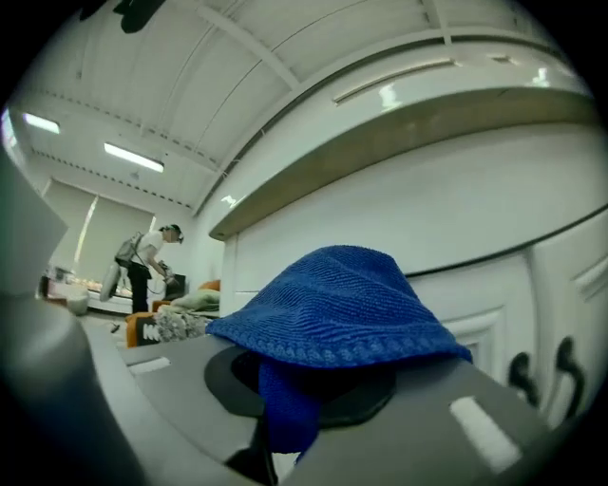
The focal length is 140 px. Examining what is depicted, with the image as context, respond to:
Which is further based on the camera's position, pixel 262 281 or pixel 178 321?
pixel 178 321

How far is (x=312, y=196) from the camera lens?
0.135 meters

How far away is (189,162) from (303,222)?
2931 millimetres

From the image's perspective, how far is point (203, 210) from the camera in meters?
2.881

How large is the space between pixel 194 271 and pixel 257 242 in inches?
113.97

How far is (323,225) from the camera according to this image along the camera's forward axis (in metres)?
0.120

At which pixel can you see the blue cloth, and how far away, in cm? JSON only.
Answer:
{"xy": [333, 309], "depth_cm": 7.1}

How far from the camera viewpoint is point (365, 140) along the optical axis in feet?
0.278

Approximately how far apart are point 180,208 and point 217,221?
4.286m

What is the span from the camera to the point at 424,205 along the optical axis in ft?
0.246

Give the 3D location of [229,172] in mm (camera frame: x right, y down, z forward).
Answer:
(-1323, -1304, 2223)

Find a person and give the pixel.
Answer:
(143, 256)

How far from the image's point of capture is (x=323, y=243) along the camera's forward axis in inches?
4.56

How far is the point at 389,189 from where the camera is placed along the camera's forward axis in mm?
91

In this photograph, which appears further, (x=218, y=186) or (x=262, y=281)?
(x=218, y=186)

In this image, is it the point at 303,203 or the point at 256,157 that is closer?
the point at 303,203

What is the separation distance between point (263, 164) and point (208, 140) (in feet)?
9.007

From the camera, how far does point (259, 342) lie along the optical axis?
6.5cm

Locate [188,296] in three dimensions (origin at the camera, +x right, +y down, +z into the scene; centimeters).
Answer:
(-62.7, 27.9, 63.2)
